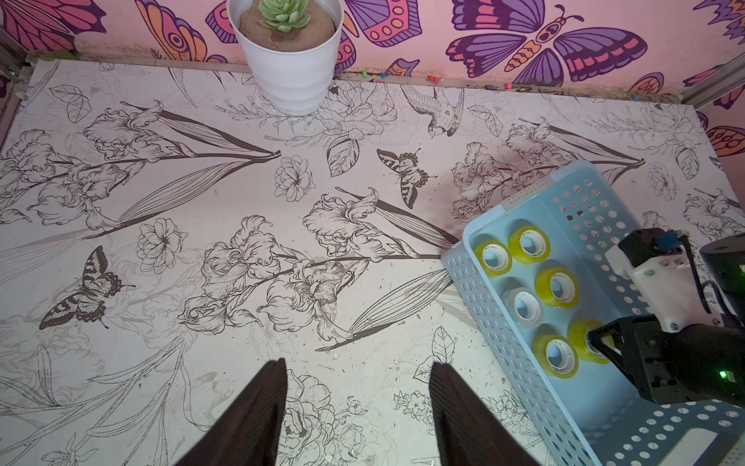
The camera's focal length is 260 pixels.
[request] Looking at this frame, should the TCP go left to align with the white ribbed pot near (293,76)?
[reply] yes
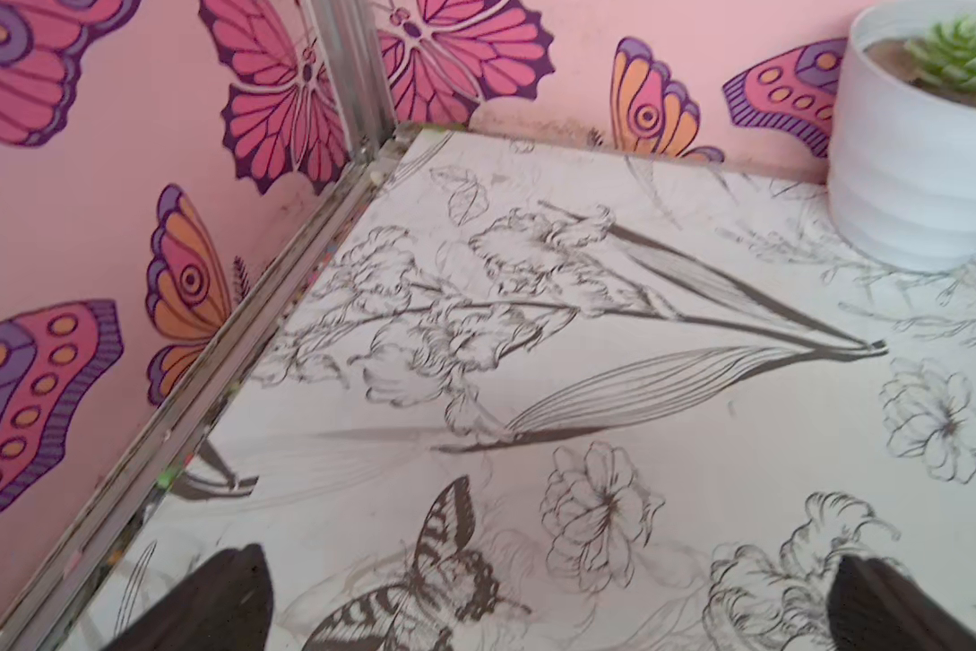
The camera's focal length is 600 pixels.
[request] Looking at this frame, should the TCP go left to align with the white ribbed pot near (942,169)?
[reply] no
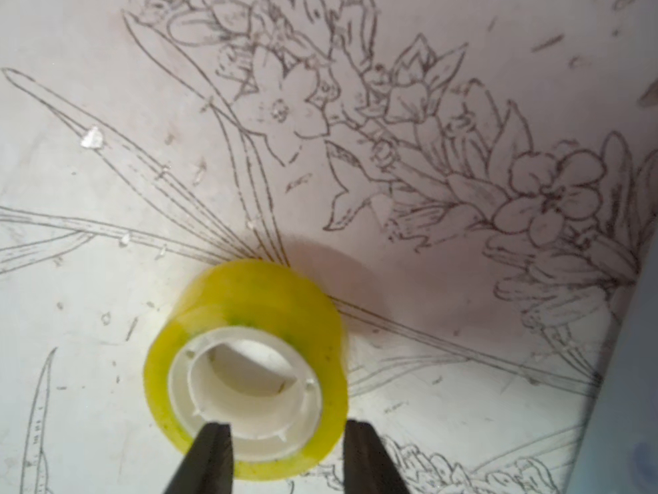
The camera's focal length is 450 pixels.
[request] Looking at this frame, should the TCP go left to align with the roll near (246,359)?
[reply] yes
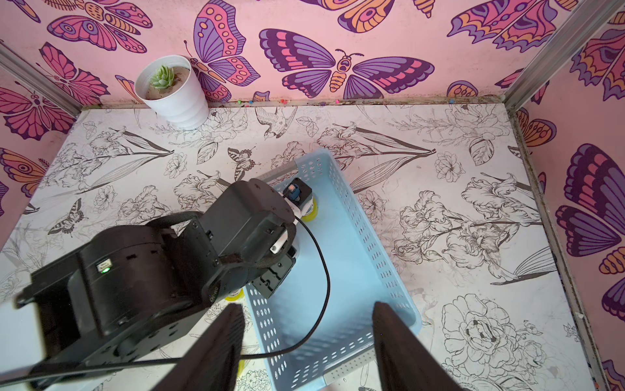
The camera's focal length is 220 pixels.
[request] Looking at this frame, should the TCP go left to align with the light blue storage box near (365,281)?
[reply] no
